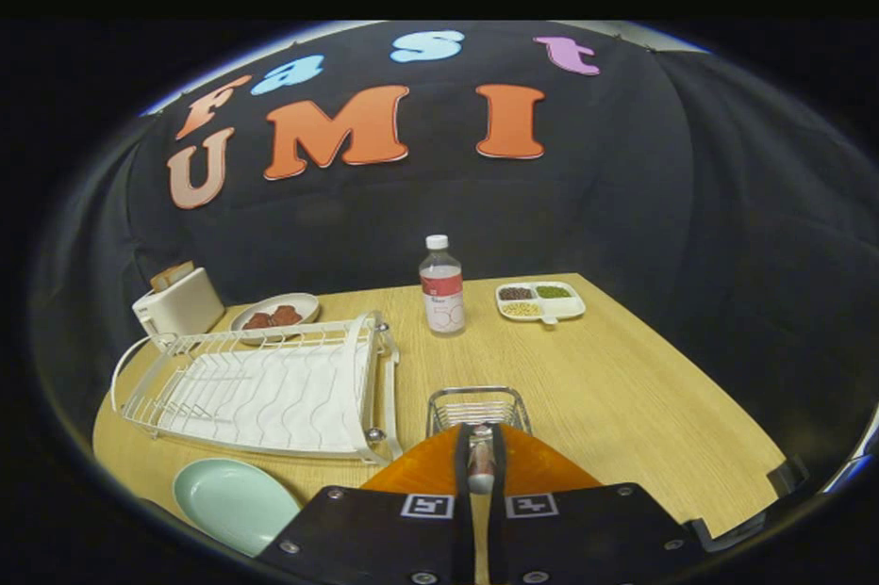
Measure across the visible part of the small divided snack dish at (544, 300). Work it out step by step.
Actual span ≈ 17.0 cm
Edge pixels: (497, 303), (584, 303)
Apparent span = 584 - 497 = 87 px
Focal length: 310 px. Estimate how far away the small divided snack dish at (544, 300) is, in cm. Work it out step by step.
Distance = focal length * actual span / apparent span = 310 * 17.0 / 87 = 60.6 cm
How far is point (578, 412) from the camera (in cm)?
33.6
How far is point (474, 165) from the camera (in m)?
0.593
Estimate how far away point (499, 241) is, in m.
0.709
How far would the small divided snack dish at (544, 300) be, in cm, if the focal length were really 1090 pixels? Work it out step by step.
Distance = focal length * actual span / apparent span = 1090 * 17.0 / 87 = 213.0 cm
